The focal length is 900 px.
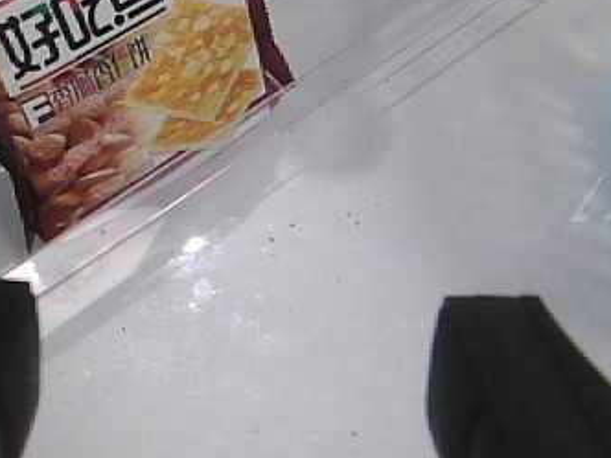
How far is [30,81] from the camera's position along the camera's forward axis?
0.342 meters

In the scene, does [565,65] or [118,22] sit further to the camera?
[565,65]

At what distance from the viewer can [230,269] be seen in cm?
40.9

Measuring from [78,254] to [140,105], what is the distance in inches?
3.07

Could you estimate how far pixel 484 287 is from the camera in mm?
409

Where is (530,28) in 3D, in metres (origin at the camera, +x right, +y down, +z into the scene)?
(0.122, -0.109, 0.493)

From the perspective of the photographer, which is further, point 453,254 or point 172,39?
point 453,254

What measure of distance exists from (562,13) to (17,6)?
12.01 inches

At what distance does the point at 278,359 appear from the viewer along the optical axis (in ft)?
1.271

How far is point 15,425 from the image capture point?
10.4cm

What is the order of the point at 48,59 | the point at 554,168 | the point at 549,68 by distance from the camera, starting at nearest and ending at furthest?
the point at 48,59 < the point at 554,168 < the point at 549,68

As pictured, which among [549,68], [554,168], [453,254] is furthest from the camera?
[549,68]

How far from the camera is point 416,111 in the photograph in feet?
1.512

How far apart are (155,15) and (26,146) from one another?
75 millimetres

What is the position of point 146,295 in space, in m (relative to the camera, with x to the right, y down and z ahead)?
(-0.071, 0.029, 0.402)

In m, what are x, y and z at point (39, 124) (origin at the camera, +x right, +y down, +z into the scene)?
(-0.107, -0.042, 0.354)

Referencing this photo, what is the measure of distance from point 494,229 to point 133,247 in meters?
0.166

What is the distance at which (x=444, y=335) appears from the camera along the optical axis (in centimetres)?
11.0

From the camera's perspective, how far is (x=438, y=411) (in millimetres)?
113

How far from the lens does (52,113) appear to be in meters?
0.356

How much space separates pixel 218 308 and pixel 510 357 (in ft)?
1.002

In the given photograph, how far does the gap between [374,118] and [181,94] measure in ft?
0.359

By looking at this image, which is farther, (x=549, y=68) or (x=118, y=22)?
(x=549, y=68)
